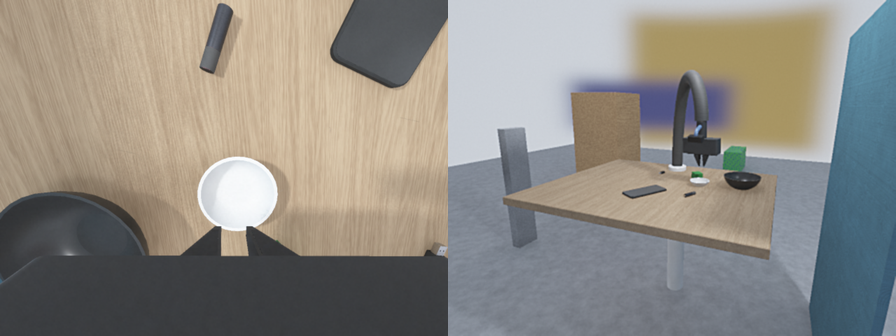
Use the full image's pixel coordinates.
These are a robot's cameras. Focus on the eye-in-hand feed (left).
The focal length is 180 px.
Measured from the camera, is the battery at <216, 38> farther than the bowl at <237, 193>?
No.
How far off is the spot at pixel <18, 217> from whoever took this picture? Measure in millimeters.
174 millimeters.
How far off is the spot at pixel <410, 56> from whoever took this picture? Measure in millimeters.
159 millimeters.
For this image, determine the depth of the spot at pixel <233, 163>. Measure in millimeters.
181 millimeters.
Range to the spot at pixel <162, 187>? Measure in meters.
0.203 meters.
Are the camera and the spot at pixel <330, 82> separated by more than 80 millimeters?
Yes.
